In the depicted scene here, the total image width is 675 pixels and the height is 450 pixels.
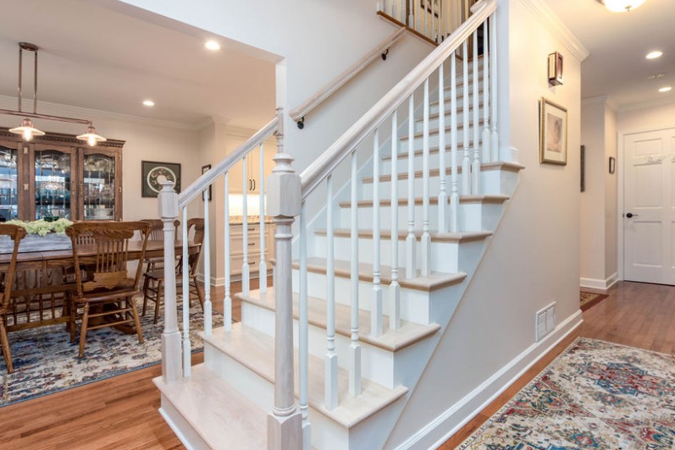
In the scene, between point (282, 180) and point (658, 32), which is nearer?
point (282, 180)

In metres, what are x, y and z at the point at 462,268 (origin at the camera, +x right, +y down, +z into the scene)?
(0.60, 0.21, 1.68)

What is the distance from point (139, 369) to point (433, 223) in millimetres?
2144

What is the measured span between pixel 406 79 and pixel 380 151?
52.1 inches

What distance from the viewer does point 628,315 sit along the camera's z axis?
3.36 m

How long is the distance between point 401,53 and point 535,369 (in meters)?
2.64

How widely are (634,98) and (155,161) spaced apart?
267 inches

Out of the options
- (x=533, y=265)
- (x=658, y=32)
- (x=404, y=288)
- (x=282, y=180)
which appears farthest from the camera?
(x=658, y=32)

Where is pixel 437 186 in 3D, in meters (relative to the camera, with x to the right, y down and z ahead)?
(0.59, -0.22, 2.10)

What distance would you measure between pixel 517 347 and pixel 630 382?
0.66 meters

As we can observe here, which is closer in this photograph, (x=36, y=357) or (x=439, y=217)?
(x=439, y=217)

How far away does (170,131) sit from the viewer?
19.1 ft

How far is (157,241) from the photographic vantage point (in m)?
4.00

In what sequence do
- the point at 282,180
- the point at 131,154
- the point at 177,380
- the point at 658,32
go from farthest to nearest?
the point at 131,154
the point at 658,32
the point at 177,380
the point at 282,180

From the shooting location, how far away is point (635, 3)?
2.18 m

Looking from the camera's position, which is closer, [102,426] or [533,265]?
[102,426]

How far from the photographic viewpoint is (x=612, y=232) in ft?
16.0

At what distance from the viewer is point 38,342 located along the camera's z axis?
9.94 feet

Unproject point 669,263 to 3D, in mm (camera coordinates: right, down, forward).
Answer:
(4469, 520, 4578)

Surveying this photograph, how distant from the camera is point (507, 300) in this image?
2.06 m

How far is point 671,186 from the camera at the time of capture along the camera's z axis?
4.58 m

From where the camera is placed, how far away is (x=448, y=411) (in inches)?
64.4

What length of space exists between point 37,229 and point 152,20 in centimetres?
265
